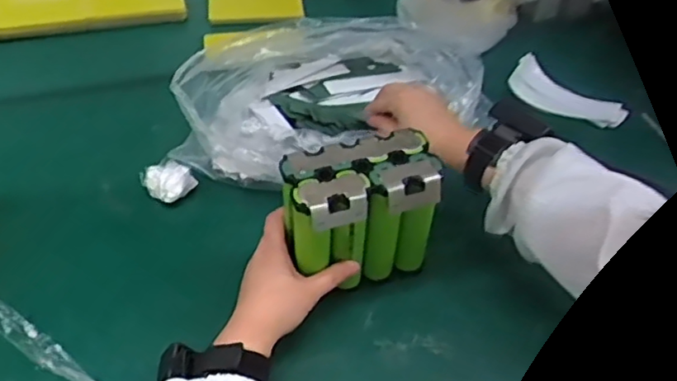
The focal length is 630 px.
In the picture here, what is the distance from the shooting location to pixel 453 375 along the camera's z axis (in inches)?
22.76

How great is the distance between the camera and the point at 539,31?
3.393 feet

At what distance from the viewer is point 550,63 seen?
3.234 ft

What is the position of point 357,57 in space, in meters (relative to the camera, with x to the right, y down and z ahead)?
(0.027, -0.184, 0.869)

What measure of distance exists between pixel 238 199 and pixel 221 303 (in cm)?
13.5

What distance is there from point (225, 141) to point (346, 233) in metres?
0.197

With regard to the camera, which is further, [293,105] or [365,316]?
[293,105]

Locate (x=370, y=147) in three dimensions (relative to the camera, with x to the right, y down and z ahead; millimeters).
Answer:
(29, -40, 580)

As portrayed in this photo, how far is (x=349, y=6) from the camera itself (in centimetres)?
109.5

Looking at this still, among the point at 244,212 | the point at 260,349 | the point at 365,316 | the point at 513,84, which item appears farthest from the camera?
the point at 513,84

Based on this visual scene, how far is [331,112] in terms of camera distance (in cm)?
76.7

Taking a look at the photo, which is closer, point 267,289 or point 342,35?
point 267,289

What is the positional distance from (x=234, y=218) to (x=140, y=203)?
108 mm

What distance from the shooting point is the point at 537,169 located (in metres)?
0.597

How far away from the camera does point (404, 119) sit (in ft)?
2.339

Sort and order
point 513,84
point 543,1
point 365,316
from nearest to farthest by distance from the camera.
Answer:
point 365,316, point 513,84, point 543,1

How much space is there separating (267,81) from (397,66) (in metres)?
0.201

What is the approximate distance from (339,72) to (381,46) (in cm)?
6.6

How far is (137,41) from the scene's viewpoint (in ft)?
3.123

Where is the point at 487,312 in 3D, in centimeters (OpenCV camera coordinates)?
(14.8, 12.1, 62.6)

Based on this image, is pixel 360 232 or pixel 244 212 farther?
pixel 244 212

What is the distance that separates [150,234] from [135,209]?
1.63 inches

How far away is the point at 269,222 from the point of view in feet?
1.993
